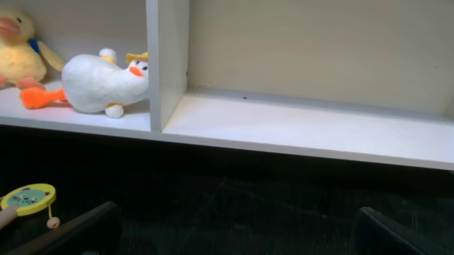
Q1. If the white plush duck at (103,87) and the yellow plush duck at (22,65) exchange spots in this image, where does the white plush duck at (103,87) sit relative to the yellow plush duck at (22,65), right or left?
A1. left

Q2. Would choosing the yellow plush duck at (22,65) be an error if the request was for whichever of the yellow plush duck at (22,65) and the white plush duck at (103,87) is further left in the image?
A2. no

